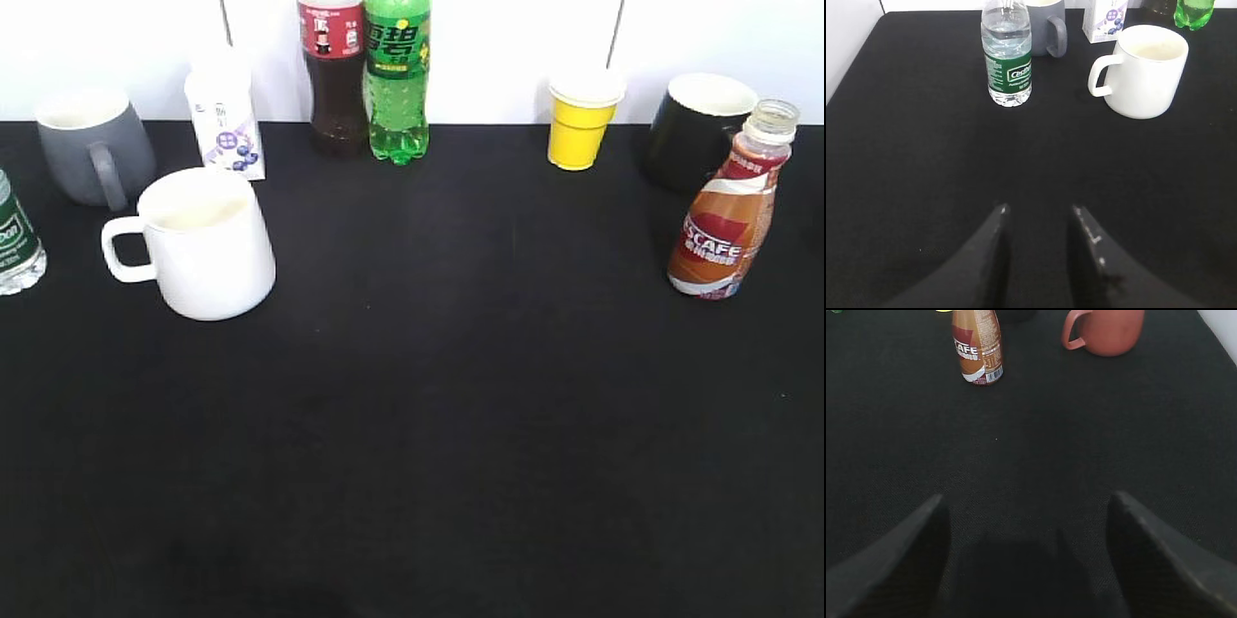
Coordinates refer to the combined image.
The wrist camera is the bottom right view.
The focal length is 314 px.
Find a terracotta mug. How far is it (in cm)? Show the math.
Pixel: (1108, 329)
Endpoints: (1062, 333), (1140, 333)
Apparent size = 1140 - 1062 = 78 px
Actual size ≈ 9.8 cm
Distance = focal length * actual size / apparent size = 314 * 9.8 / 78 = 39.5 cm
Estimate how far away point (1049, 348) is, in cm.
43.5
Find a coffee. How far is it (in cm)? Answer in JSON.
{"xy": [977, 349], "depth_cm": 35.7}
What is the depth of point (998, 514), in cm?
27.9
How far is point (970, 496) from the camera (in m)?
0.29
